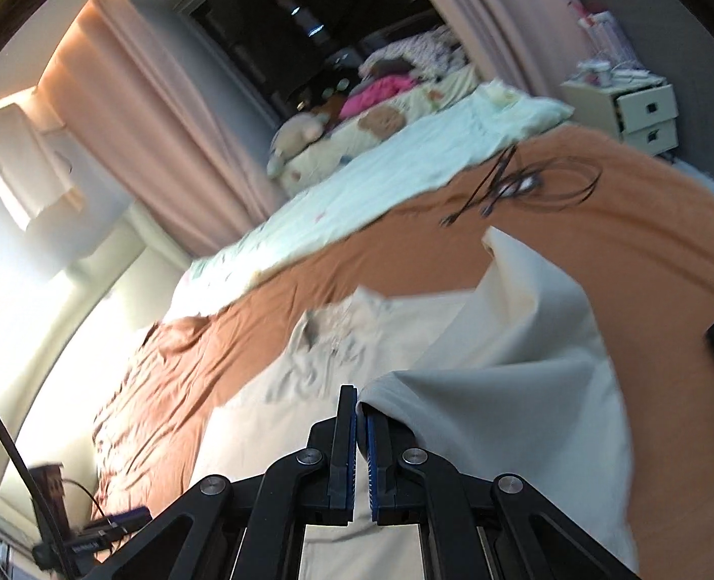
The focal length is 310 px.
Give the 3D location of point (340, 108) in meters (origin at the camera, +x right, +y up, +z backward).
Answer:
(-0.090, 0.961, -1.480)

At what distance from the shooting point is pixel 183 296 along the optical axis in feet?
4.487

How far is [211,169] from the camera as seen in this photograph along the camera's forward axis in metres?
1.331

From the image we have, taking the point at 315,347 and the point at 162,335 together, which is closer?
the point at 315,347

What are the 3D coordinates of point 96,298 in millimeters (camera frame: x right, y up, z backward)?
(-1165, -9, -1071)

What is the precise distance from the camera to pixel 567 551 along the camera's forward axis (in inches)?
1.49

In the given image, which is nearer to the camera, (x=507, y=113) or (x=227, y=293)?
(x=507, y=113)

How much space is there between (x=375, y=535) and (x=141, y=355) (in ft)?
3.317

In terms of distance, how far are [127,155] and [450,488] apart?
6.145 ft

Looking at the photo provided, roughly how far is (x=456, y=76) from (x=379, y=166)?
0.662 meters

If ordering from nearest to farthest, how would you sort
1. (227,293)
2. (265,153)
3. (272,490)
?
(272,490)
(227,293)
(265,153)

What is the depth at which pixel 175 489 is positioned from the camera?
0.481 m

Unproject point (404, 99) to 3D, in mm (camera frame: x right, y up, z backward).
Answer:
(204, 848, -1217)

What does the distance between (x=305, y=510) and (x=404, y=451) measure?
32 mm

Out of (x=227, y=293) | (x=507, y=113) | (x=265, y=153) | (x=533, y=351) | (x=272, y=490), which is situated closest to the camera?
(x=272, y=490)

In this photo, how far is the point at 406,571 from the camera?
19.5cm

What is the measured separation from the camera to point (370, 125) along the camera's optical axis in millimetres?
1288

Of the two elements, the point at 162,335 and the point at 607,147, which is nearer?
the point at 607,147

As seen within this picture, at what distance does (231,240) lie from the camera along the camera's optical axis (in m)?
1.561

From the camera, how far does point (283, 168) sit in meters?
1.402

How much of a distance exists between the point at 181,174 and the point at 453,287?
57.44 inches

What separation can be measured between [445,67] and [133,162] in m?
1.591

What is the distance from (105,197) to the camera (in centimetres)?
135.1
